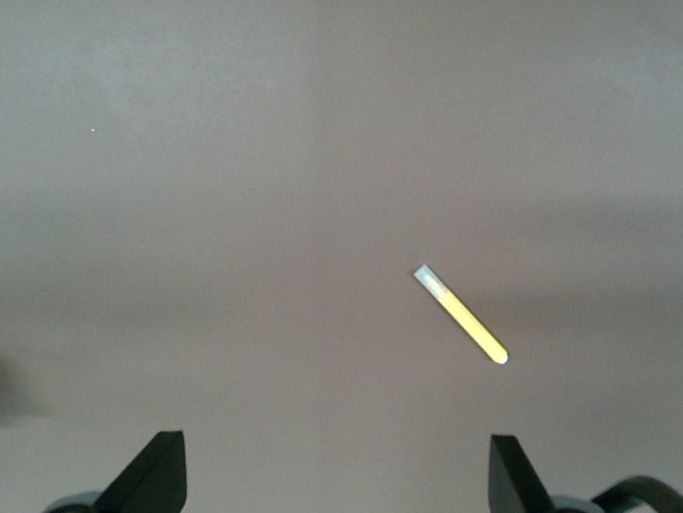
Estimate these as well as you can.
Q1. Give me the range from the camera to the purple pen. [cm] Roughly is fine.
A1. purple pen not found

